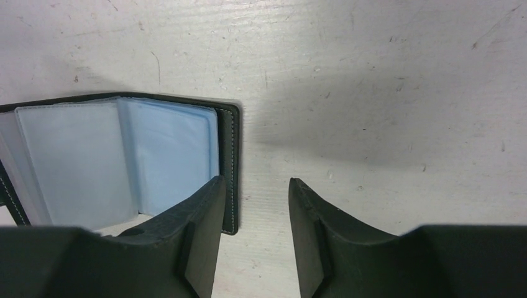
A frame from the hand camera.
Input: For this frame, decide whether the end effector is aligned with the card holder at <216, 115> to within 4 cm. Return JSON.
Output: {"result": true}
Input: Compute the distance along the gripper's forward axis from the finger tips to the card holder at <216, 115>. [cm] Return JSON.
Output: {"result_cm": 4.0}
